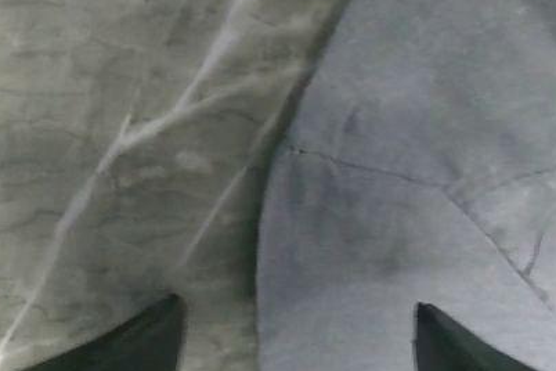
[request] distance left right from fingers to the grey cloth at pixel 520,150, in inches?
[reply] Around 2.6 inches right.
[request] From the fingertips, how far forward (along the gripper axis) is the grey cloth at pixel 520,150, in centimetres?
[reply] 4.3 centimetres.
